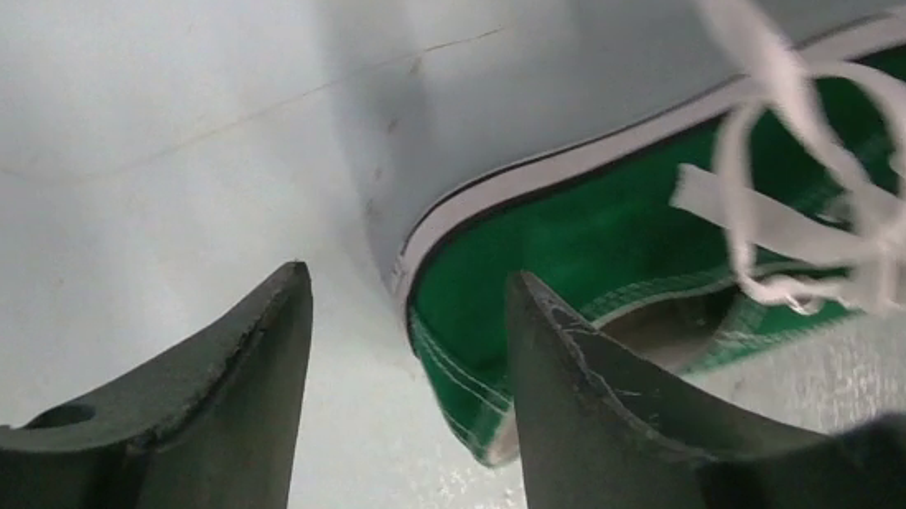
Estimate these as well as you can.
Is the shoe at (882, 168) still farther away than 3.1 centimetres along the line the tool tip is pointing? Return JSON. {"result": true}
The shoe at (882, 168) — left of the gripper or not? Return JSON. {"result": false}
